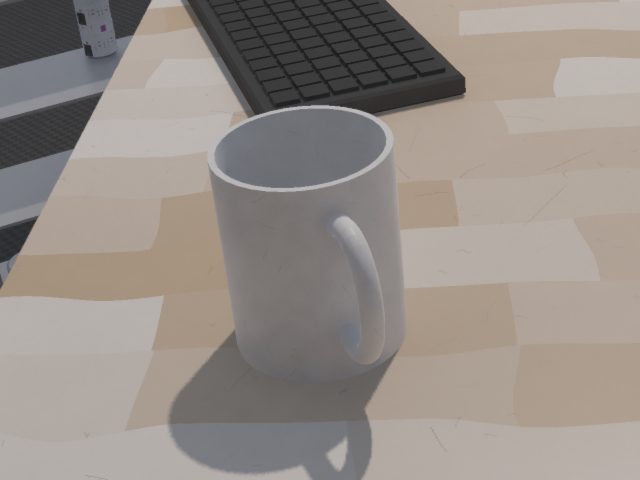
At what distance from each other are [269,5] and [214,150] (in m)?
0.399

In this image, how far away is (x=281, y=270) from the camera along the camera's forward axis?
511mm

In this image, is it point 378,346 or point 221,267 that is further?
point 221,267

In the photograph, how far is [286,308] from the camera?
0.521 m

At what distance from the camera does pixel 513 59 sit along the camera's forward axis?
0.816 metres

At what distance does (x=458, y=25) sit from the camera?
0.877 m

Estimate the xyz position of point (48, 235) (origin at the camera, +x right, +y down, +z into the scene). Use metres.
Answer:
(-0.149, -0.002, 0.675)

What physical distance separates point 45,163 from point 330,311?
1582mm

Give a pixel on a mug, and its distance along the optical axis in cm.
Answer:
[308, 240], 50.1 cm

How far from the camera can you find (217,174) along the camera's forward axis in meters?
0.508

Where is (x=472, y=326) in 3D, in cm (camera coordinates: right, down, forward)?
(7.0, 4.0, 56.3)

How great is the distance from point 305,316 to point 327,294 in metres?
0.014

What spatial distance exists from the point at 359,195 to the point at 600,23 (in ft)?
1.374

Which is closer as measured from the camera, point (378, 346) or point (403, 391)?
point (378, 346)

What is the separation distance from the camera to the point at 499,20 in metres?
0.877

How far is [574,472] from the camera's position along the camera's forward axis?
1.558 feet

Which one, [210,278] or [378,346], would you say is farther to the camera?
[210,278]

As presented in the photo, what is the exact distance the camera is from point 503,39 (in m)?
0.847
